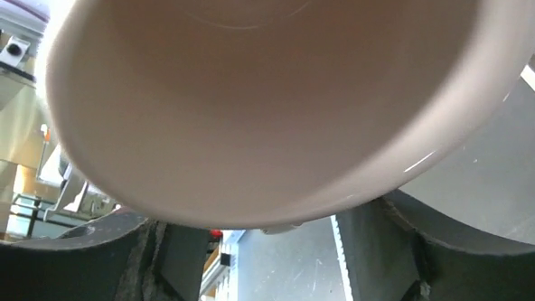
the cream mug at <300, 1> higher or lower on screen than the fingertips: higher
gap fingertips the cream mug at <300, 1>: 6.6 cm
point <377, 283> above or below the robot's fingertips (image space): below
